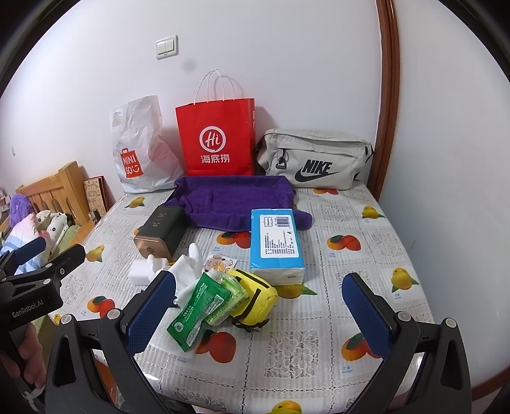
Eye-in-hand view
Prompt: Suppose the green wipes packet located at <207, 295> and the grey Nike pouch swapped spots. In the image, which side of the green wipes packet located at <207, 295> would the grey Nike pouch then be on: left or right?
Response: Left

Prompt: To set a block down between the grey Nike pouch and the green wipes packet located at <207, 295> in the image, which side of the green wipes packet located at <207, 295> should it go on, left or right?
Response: Right

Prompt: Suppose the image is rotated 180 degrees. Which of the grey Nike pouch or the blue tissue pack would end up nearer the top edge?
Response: The blue tissue pack

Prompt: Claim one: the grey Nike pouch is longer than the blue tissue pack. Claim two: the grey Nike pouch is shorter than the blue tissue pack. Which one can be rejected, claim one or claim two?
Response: Claim two

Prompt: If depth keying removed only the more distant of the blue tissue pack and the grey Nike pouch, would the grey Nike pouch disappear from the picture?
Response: Yes

